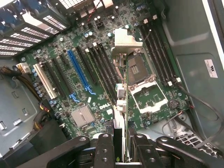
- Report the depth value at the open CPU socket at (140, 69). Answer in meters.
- Estimated at 0.315 meters.
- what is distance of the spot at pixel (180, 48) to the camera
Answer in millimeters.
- I'd say 272 millimeters.
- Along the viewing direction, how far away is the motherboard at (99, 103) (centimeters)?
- 33.1 centimeters, roughly.
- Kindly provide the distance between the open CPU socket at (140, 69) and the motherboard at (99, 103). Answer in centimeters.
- It's about 12.4 centimeters.
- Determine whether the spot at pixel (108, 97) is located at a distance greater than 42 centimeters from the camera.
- No
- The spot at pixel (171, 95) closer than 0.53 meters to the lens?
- Yes
